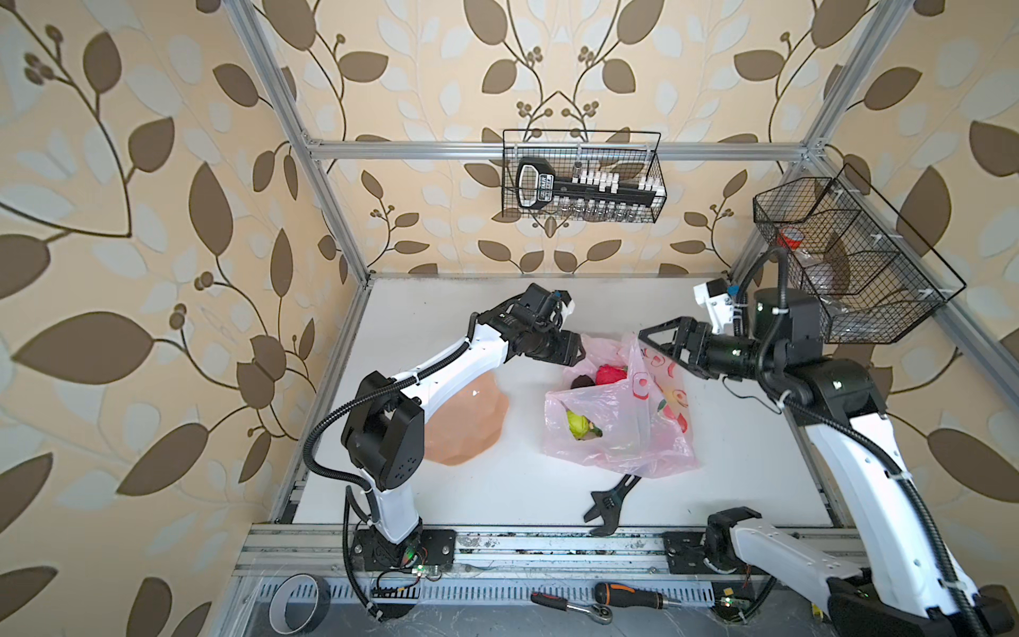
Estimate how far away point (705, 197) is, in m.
1.047
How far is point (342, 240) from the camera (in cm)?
114.2
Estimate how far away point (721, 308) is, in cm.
58.9
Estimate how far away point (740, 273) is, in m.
1.222
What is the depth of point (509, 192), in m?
0.940
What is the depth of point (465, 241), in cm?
116.2
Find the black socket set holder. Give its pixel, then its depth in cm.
(538, 184), 85.4 cm
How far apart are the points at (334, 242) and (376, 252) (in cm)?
12.3
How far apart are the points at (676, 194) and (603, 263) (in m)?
0.293
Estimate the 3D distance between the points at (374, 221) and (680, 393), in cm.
92.8
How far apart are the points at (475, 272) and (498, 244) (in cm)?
13.3
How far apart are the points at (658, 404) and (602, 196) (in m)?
0.457
